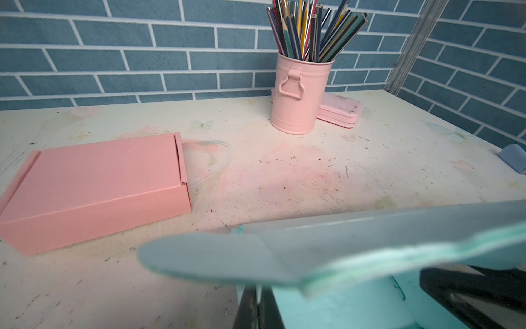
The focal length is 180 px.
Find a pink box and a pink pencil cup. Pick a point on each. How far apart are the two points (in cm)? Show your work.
Pink box: pixel (85, 192), depth ≈ 17.6 cm
Pink pencil cup: pixel (302, 77), depth ≈ 29.7 cm
Difference in the image plane ≈ 28.9 cm
Depth difference = 29.7 - 17.6 = 12.1 cm
Distance = √(difference in the image plane² + depth difference²) = √(28.9² + 12.1²) = 31.3 cm
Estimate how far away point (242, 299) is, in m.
0.077
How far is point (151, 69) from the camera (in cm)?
40.6
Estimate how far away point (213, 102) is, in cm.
43.7
